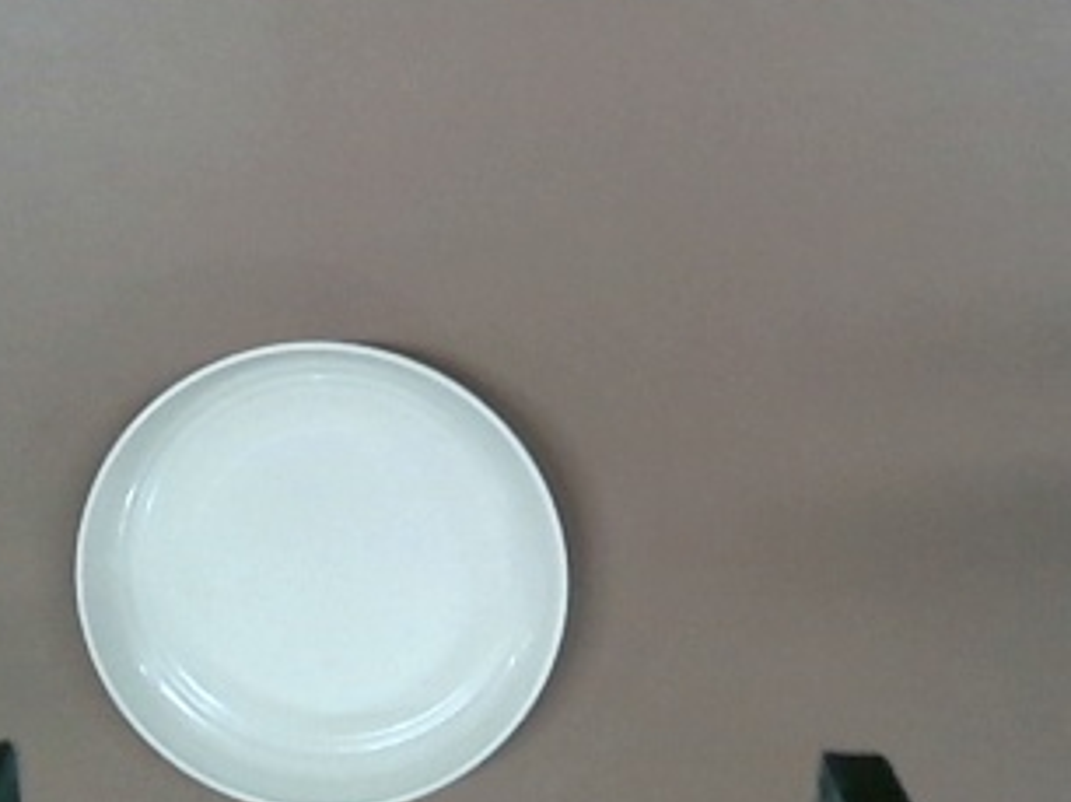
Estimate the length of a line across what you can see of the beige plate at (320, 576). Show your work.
Physical size ≈ 19.9 cm
Opposite edges: (75, 579), (568, 579)
Size in pixels = 568 - 75 = 493 px
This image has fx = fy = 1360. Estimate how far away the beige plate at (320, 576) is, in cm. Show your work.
Depth = focal length × physical size / size in pixels = 1360 × 19.9 / 493 = 54.9 cm
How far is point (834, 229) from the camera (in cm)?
54.1
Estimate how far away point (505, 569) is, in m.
0.556
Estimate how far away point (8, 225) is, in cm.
54.9
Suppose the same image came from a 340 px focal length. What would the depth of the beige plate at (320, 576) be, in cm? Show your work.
Depth = focal length × physical size / size in pixels = 340 × 19.9 / 493 = 13.7 cm
